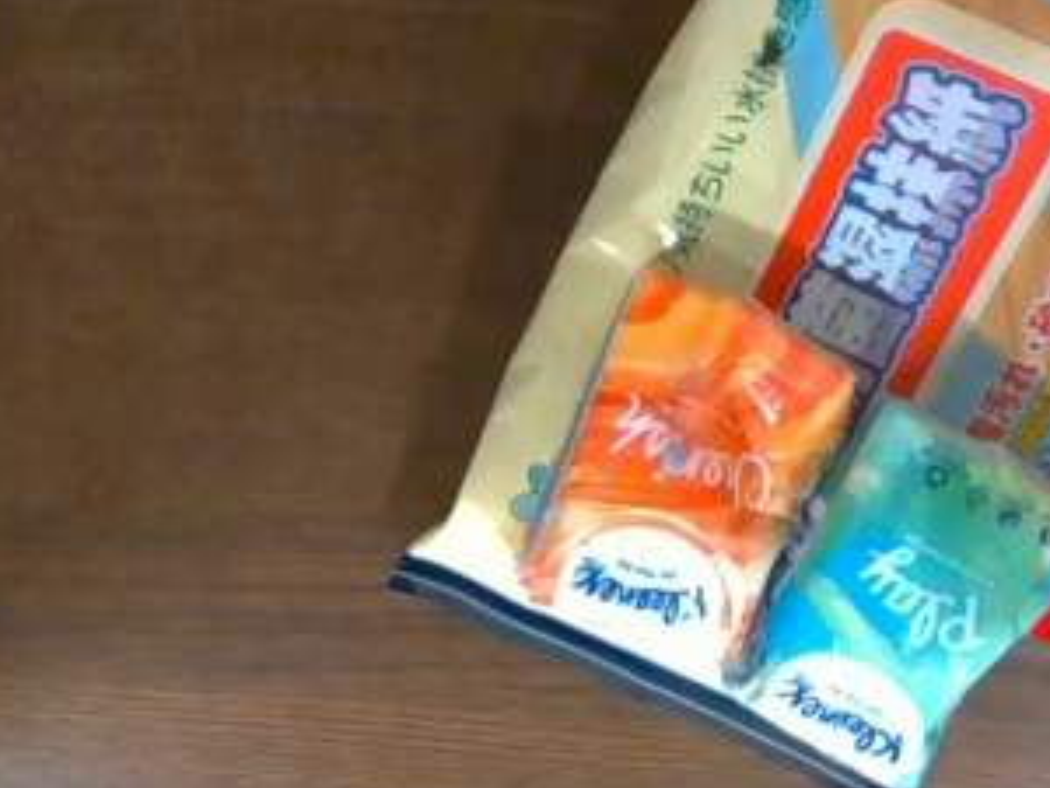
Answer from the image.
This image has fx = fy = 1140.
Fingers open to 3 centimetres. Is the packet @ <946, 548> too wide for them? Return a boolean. True
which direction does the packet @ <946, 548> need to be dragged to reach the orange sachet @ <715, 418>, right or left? Left
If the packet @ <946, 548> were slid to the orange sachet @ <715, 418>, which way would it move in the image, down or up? Up
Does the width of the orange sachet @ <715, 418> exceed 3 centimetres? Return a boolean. True
